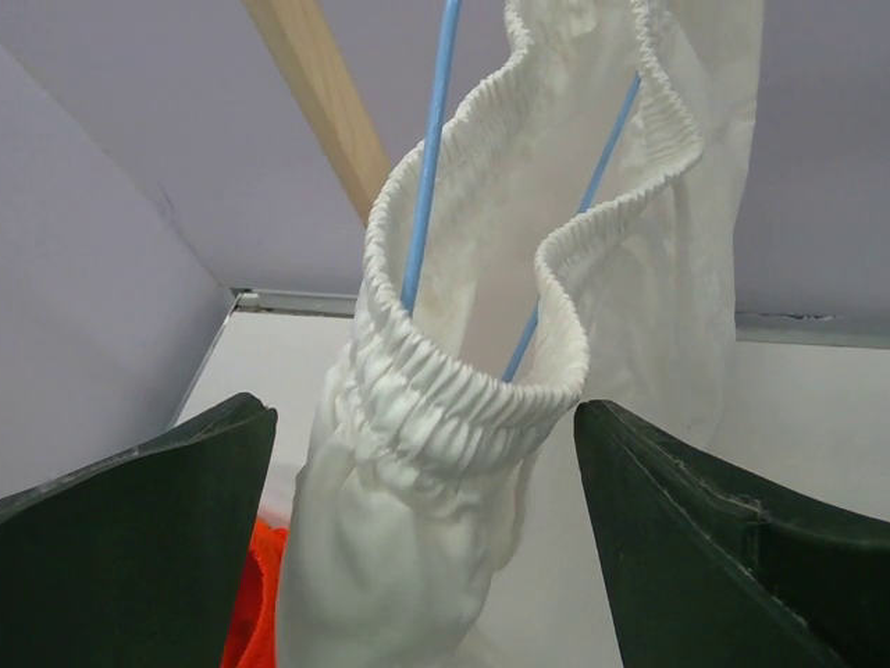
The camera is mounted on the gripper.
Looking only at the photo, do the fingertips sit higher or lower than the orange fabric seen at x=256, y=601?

higher

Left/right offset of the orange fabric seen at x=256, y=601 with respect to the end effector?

11.8 centimeters left

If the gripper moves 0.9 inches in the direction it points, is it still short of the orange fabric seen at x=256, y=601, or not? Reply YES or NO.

YES

